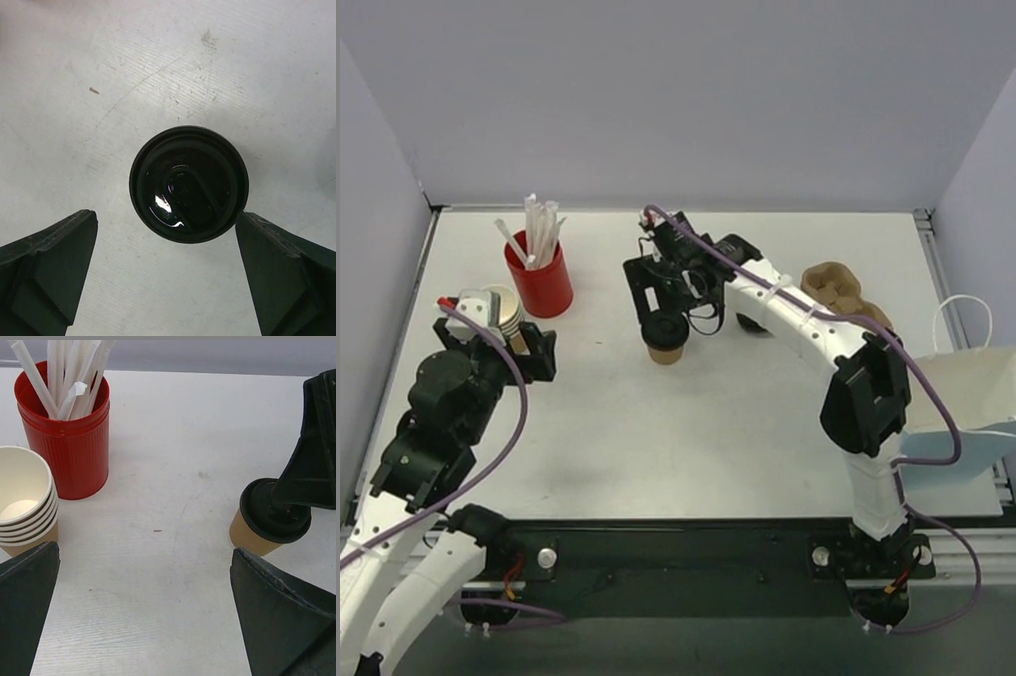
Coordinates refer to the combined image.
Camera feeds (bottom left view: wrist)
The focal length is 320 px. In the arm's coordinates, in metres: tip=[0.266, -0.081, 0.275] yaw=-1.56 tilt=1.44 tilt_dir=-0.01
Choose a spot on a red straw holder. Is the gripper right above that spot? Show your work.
Red straw holder: at (67, 438)
Going straight down, the gripper lands at: (119, 645)
Gap right in the picture ~ -0.076 m
Gap up in the picture ~ 0.192 m
Picture right, in the arm's axes = (cos(yaw), sin(yaw)) = (cos(-1.56), sin(-1.56)) = (0.011, -1.000)
Picture up, in the arm's axes = (-sin(yaw), cos(yaw)) = (1.000, 0.011)
Move = gap right * picture right + gap up * picture up = -0.076 * (0.011, -1.000) + 0.192 * (1.000, 0.011) = (0.191, 0.078) m
New position = tip + move = (0.266, -0.081) + (0.191, 0.078) = (0.457, -0.003) m
Length of the move = sqrt(0.191**2 + 0.078**2) = 0.206 m
Lined up (within 0.02 m)? 0.206 >= 0.02, so no
